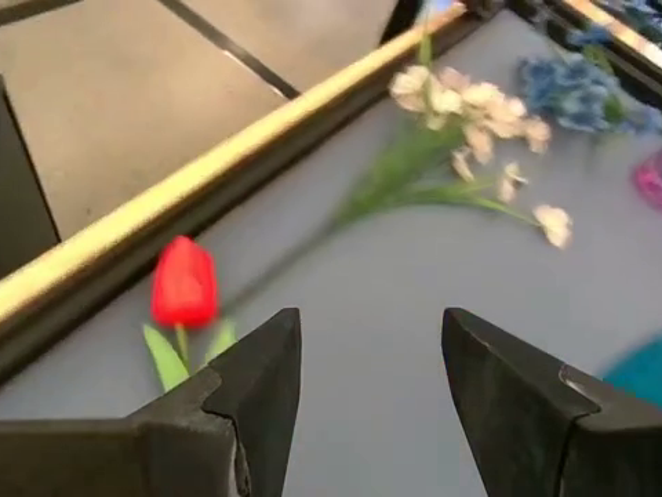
farthest of the spot at 606,256 and the spot at 84,147 - The spot at 84,147
the spot at 102,119 camera depth - 52 in
the spot at 493,332 camera distance - 4 in
farther from camera (the spot at 46,24 vs the spot at 651,53) - The spot at 46,24
sensor-to-spot at 544,250 distance - 14 in
